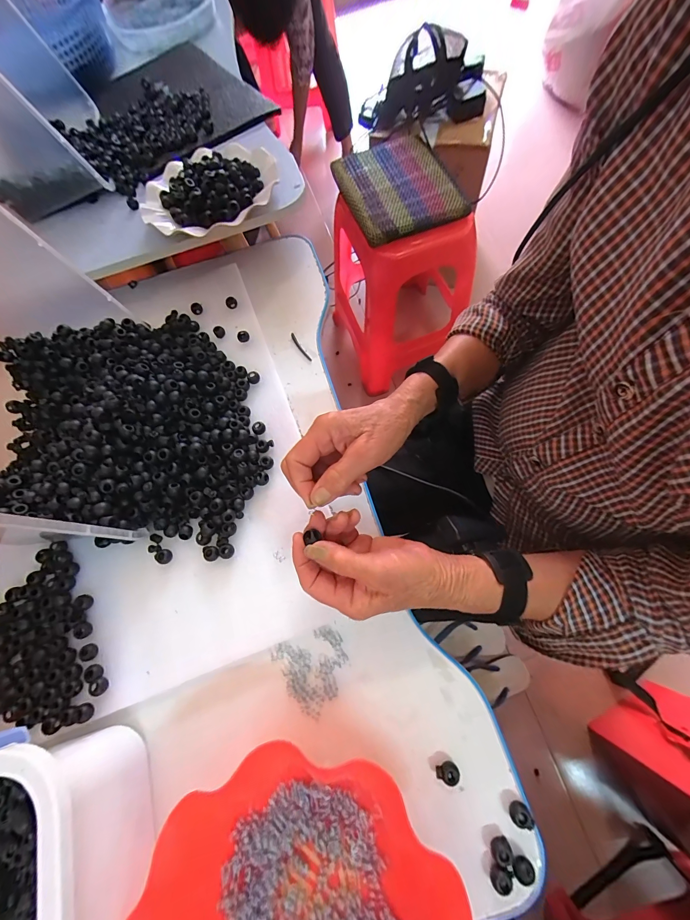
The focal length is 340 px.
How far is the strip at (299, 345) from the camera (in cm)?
46.5
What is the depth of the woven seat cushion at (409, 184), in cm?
78.4
